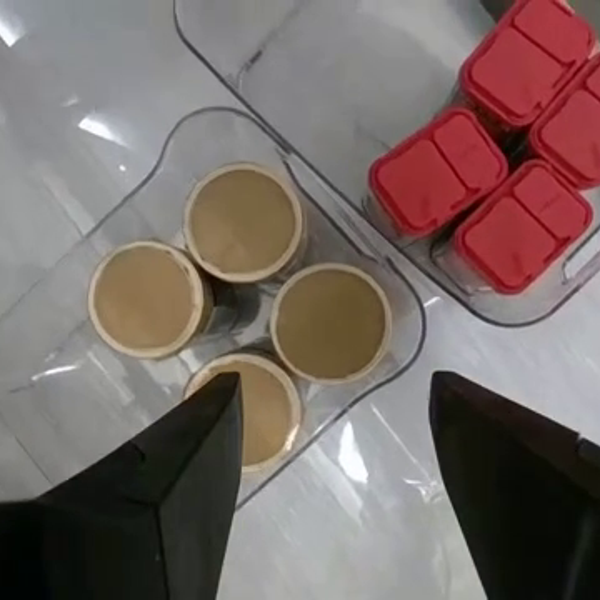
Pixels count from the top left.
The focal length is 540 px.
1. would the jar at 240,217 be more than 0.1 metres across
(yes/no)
No.
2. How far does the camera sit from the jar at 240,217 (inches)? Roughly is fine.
10 inches.
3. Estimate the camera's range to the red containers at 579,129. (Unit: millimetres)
279 millimetres.
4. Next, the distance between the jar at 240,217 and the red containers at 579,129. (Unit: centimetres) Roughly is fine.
18 centimetres.
